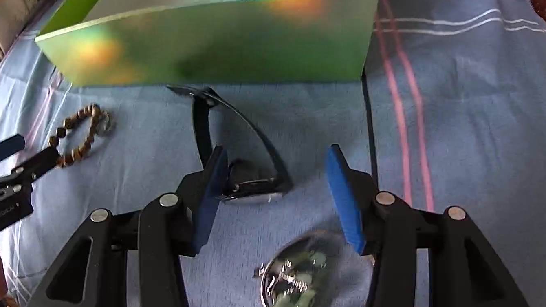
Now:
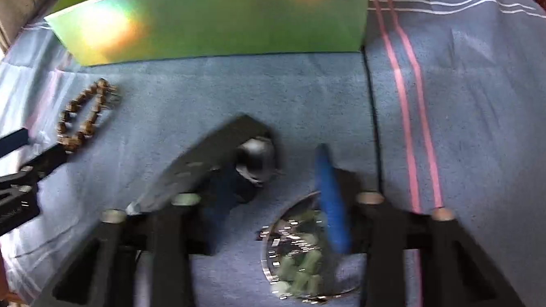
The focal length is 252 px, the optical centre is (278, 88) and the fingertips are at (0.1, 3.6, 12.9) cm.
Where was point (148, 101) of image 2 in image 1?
[142, 130]
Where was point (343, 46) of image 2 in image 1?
[343, 76]
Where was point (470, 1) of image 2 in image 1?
[475, 20]
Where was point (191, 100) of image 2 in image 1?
[185, 131]
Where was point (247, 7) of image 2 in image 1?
[243, 39]
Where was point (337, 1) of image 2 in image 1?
[339, 32]
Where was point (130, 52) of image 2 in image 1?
[122, 75]
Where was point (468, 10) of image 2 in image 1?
[472, 31]
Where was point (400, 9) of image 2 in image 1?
[403, 30]
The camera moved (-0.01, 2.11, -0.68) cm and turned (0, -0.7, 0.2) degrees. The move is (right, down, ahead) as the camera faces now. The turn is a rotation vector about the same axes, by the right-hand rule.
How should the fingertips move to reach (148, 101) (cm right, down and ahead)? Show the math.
Match in image 1: (142, 130)
Lens distortion: too large to triangulate
Depth by eye ≈ 17.1 cm
Right of the camera ≈ -9.8 cm
Down from the camera ≈ 1.0 cm
From the fingertips = (right, down, depth) - fingertips = (-9.8, 1.0, 17.1) - (0.1, 3.6, 12.9) = (-9.9, -2.6, 4.2) cm
Between the fingers? no
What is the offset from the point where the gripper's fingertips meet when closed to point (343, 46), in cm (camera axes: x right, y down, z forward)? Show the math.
Match in image 1: (343, 76)
Lens distortion: small
With the camera's turn undone = (343, 76) rotated by (0, 0.7, -0.2) degrees = (346, 76)
Parallax in y = 76 - 46 = 30 px
Pixels from centre = 76 - 88 = -12 px
Depth = (focal length × move down - pixels from centre × move ahead) / parallax = (252 × 2.11 - (-12) × (-0.68)) / 30 = (531.72 - 8.16) / 30 = 523.56 / 30 = 17.5 cm
Right of the camera ≈ 4.7 cm
Down from the camera ≈ -3.0 cm
From the fingertips = (right, down, depth) - fingertips = (4.7, -3.0, 17.5) - (0.1, 3.6, 12.9) = (4.6, -6.6, 4.6) cm
Between the fingers? no
